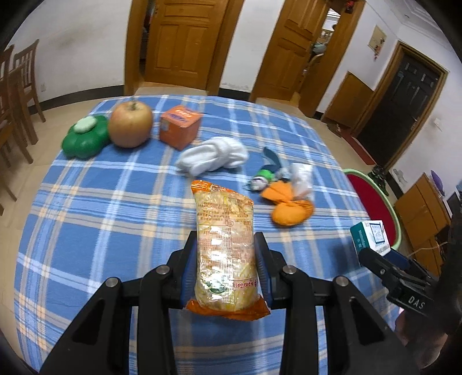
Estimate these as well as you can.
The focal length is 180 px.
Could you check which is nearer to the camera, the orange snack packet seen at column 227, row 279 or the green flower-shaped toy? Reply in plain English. the orange snack packet
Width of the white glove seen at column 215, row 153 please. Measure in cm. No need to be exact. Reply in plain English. It measures about 4 centimetres.
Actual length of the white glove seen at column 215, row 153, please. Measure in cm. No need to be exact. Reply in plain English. Best guess, 9 centimetres.
